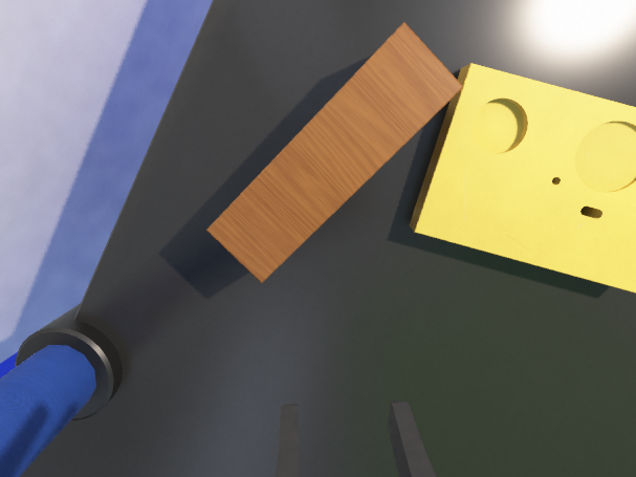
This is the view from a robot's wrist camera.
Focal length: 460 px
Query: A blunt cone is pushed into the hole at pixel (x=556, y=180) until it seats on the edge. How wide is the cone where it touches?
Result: ~6 millimetres
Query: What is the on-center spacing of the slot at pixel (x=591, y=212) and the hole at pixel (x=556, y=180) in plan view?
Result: ~35 millimetres
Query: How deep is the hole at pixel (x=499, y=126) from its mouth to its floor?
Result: ~8 millimetres
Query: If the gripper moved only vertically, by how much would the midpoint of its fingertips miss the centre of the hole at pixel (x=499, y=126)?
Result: ~128 millimetres
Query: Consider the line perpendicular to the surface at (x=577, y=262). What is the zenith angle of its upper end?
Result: ~0°
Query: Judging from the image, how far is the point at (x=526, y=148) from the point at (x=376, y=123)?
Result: ~118 millimetres
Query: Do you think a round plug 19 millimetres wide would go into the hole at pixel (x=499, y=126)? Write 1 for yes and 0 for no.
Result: 1
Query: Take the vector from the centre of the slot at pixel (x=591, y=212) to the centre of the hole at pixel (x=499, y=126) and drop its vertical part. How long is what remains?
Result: ~91 millimetres
